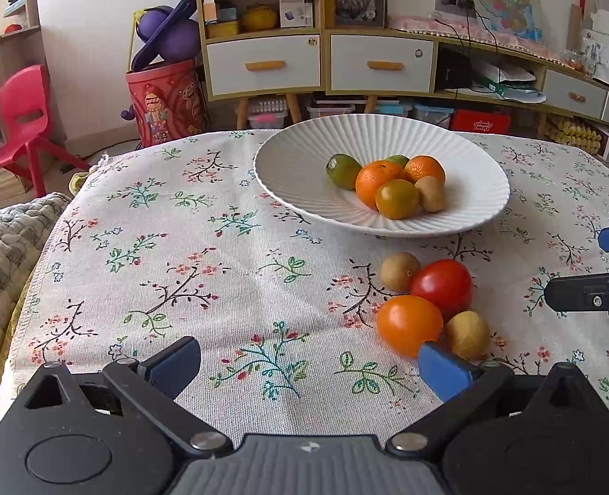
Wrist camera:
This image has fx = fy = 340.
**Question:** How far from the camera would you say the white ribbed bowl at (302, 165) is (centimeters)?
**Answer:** about 29.4cm

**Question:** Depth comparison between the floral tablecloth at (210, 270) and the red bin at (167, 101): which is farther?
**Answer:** the red bin

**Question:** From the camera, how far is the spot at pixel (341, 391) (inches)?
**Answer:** about 6.2in

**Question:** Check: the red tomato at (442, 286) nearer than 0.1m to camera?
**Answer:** no

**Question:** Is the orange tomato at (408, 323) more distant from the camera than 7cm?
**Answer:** yes

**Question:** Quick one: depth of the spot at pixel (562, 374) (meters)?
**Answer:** about 0.071m

